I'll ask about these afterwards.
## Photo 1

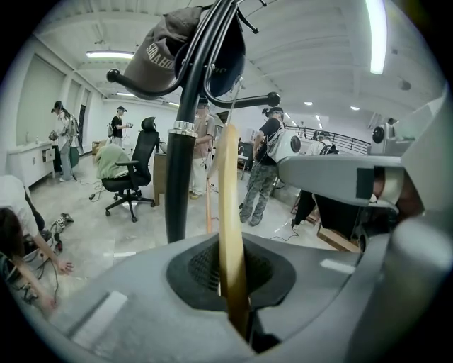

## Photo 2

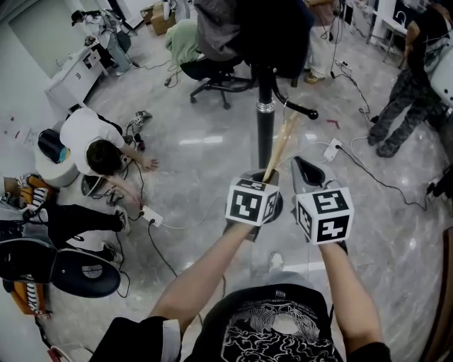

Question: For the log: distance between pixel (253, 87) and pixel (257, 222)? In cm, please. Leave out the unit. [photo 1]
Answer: 344

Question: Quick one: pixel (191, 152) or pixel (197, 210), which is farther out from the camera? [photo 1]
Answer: pixel (197, 210)

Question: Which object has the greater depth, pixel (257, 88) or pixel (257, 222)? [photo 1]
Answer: pixel (257, 88)

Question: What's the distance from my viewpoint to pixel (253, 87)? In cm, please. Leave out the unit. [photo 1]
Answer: 245

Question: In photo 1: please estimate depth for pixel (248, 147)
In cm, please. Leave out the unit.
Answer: 353

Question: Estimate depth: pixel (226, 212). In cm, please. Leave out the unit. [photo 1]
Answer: 9

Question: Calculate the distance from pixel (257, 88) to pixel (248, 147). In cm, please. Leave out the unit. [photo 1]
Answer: 186

